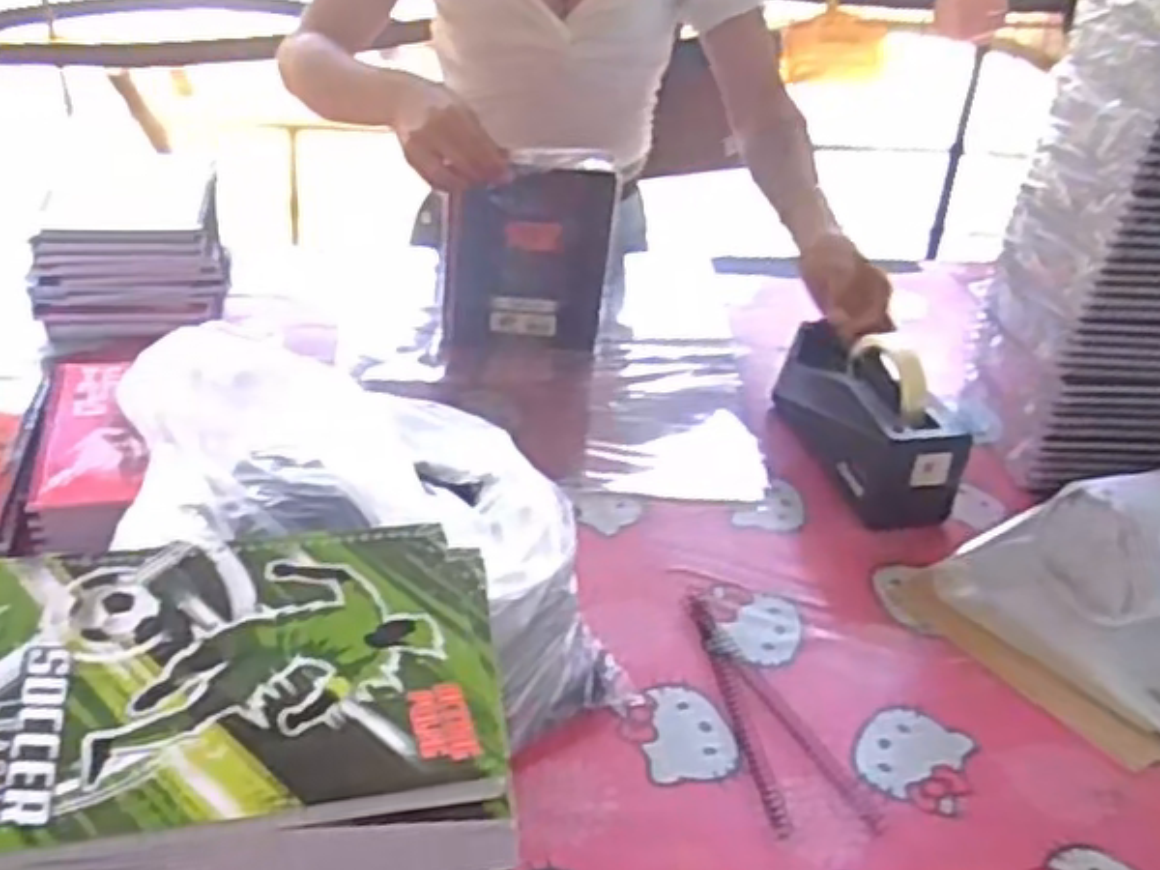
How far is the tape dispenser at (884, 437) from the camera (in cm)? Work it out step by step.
Edges: (798, 327), (946, 518)
Actual size ~ 20.8 cm
Size in pixels = sqrt((946 - 798)**2 + (518 - 327)**2) = 242 px
Focal length ~ 1140 px
Depth = focal length * actual size / size in pixels = 1140 * 20.8 / 242 = 98.0 cm
